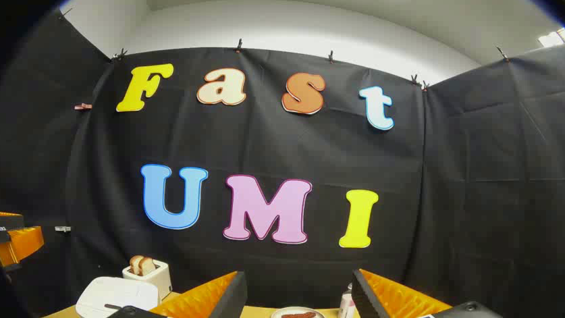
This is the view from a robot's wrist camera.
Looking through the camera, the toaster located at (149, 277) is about 55 cm away.
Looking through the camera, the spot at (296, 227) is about 88 cm away.
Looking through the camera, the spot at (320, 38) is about 133 cm away.
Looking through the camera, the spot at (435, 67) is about 139 cm away.
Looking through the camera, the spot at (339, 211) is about 91 cm away.
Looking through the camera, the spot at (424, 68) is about 135 cm away.
